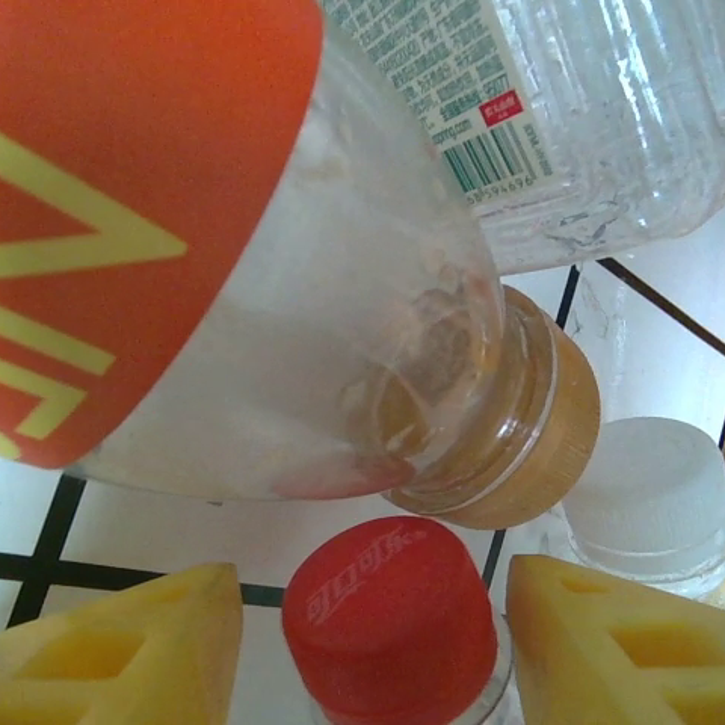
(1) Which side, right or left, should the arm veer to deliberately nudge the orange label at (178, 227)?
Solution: Left.
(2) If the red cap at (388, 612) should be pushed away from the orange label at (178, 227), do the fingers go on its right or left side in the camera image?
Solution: Left.
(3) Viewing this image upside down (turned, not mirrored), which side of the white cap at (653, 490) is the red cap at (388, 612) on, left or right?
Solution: Right.
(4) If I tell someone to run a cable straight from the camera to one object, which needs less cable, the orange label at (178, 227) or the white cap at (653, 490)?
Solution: The orange label.
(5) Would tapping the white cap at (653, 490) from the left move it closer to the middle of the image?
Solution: No.
